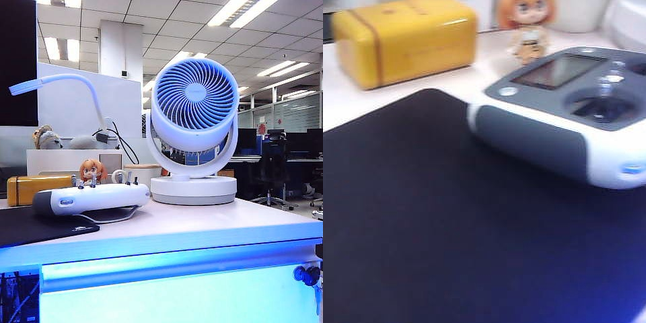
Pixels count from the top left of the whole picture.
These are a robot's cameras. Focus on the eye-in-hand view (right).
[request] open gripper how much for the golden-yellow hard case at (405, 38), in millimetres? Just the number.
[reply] 90
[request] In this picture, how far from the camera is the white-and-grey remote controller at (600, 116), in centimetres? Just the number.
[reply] 30.3
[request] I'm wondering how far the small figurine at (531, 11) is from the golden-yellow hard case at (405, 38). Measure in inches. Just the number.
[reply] 4.9
